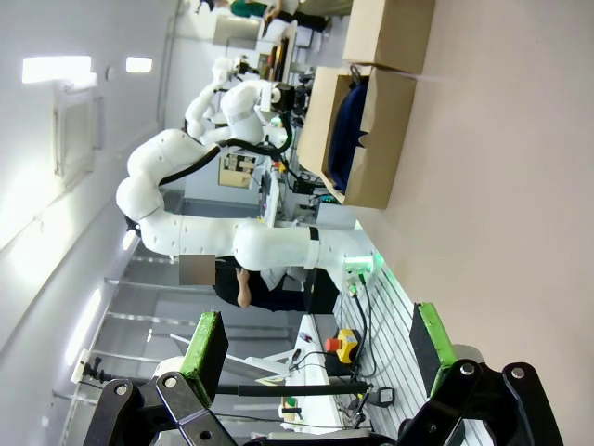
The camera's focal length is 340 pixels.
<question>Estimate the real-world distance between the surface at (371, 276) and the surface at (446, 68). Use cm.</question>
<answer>61.1 cm</answer>
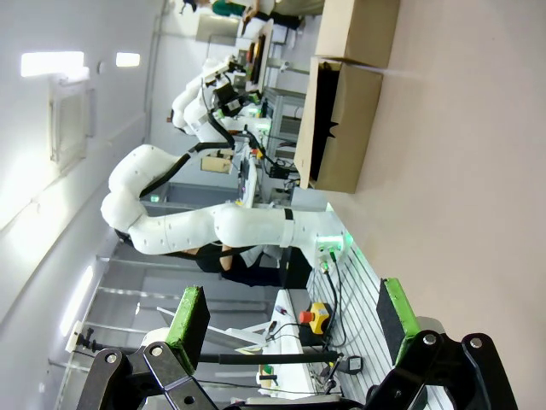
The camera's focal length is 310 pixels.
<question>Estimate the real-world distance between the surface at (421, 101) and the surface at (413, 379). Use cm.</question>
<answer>42.8 cm</answer>
